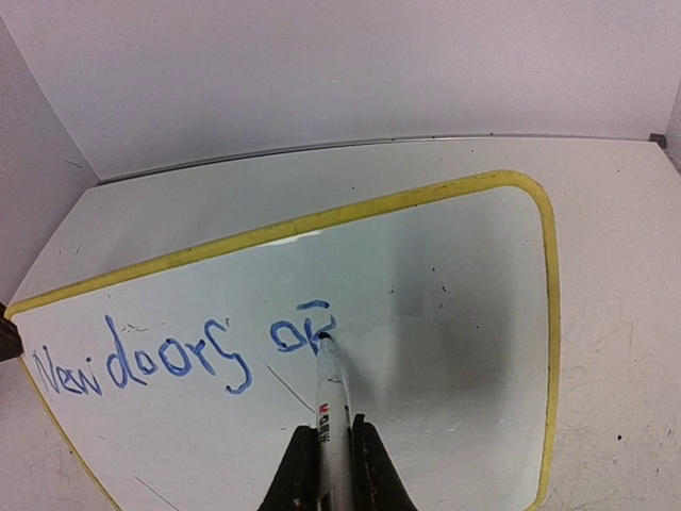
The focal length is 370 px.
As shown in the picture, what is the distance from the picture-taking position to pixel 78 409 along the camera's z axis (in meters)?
0.172

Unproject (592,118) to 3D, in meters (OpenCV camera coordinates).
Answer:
(0.391, -0.212, 0.434)

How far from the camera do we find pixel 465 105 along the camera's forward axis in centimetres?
48.3

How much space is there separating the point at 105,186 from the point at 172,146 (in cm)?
19.8

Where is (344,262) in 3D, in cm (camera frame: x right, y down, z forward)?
(0.4, 0.1, 13.6)

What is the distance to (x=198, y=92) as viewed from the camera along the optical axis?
0.553 metres

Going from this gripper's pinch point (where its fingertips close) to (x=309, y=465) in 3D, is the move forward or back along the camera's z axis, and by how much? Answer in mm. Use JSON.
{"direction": "back", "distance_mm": 22}

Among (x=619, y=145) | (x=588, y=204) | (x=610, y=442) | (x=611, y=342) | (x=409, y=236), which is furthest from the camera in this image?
(x=619, y=145)

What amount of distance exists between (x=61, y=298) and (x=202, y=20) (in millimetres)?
482

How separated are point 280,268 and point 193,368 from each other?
0.066 metres

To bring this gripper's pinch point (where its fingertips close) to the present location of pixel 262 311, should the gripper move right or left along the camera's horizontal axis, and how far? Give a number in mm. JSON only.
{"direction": "left", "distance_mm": 31}

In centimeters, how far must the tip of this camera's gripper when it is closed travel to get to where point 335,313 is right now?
5.7

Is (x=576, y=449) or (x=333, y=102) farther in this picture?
(x=333, y=102)

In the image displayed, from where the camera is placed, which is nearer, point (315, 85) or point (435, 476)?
point (435, 476)

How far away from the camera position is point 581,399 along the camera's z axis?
23.2 cm

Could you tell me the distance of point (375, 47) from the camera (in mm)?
444

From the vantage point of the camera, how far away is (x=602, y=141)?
415 mm

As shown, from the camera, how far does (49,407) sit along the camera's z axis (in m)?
0.176

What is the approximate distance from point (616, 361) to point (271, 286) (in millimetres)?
292

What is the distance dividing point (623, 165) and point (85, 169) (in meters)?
1.061

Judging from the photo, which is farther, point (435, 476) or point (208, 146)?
point (208, 146)

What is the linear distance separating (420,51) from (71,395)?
0.526 metres

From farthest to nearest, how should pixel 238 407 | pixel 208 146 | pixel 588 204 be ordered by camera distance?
1. pixel 208 146
2. pixel 588 204
3. pixel 238 407

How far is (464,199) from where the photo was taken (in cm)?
12.6

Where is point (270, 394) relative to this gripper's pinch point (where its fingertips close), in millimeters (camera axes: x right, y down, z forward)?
(-30, 9, 61)

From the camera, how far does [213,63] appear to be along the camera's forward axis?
505 mm

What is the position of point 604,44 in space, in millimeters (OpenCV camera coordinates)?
(365, -289, 343)
